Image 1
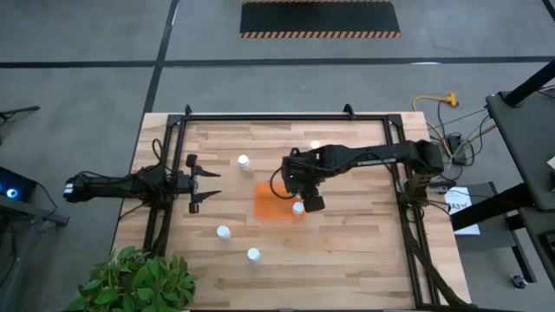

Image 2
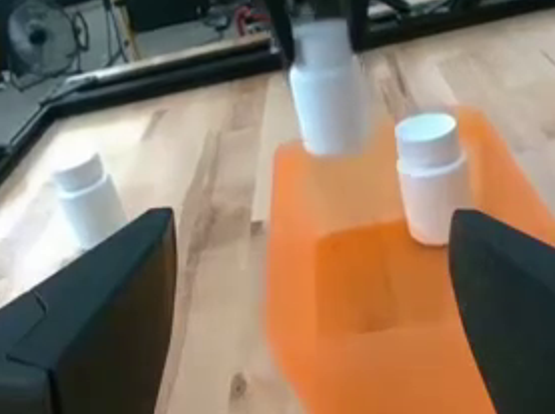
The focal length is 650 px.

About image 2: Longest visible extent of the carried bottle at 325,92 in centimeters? 7.7
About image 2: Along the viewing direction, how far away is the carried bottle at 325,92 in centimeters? 35.8
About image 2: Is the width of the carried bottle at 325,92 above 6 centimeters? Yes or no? No.
